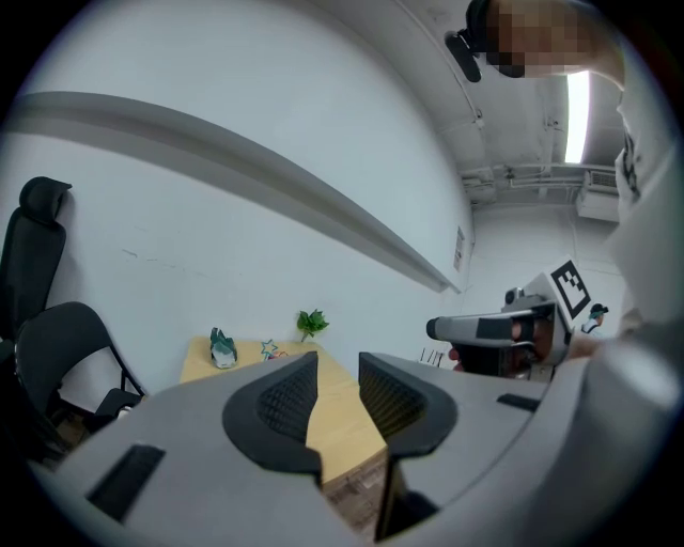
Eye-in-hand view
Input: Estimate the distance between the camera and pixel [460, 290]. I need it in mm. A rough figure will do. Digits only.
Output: 2254
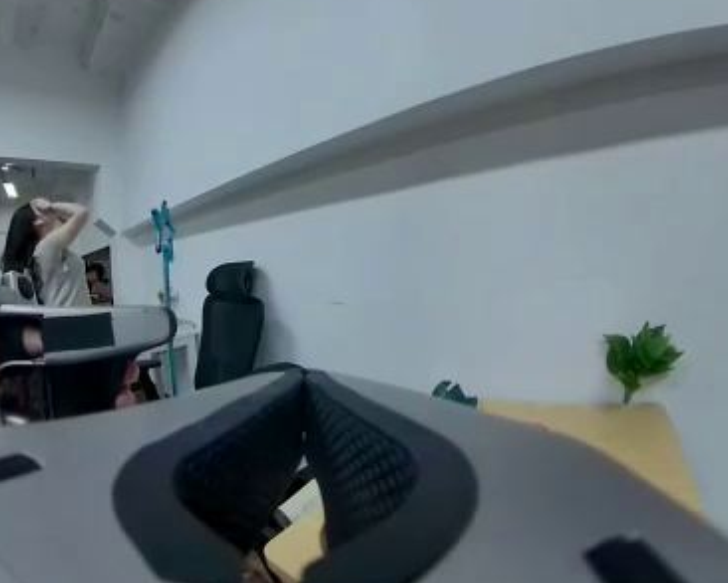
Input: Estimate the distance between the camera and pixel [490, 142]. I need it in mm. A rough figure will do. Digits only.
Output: 717
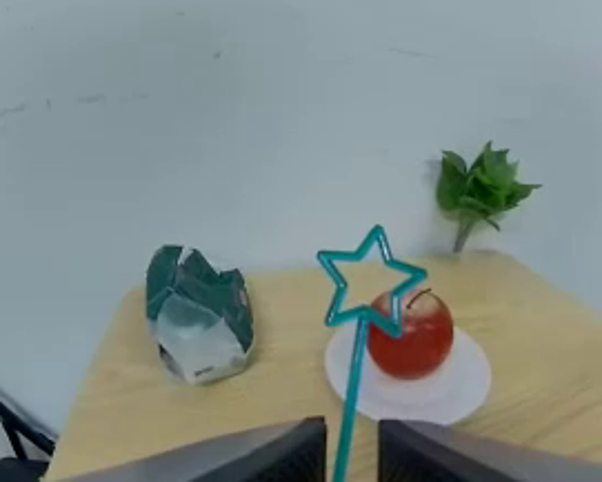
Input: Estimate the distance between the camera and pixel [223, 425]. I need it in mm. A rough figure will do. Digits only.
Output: 257
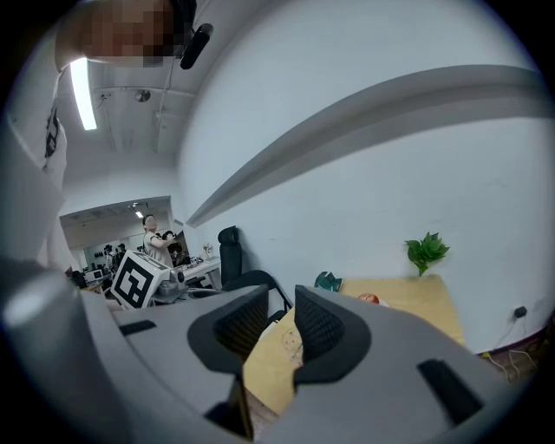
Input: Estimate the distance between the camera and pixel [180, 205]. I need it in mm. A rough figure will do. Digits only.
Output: 2504
